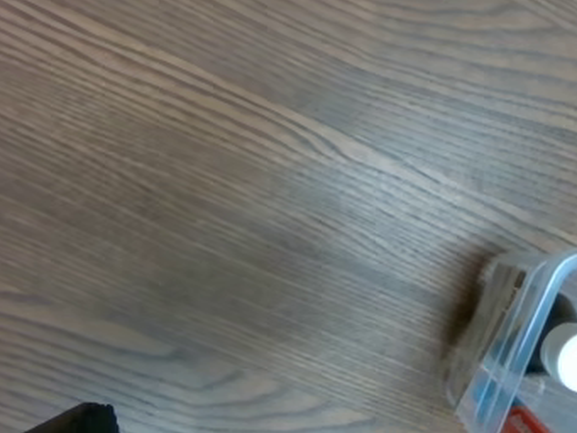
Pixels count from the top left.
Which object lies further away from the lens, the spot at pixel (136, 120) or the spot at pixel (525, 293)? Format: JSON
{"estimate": "spot at pixel (136, 120)"}
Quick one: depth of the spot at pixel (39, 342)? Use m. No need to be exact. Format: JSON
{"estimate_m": 0.35}
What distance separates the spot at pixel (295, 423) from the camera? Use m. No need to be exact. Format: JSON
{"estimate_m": 0.35}
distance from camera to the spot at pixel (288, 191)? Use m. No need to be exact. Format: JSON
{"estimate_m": 0.34}
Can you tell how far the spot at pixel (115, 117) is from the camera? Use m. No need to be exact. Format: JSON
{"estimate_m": 0.34}
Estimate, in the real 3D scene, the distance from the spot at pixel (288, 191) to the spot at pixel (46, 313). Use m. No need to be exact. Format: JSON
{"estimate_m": 0.16}
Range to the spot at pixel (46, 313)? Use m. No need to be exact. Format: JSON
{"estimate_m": 0.35}
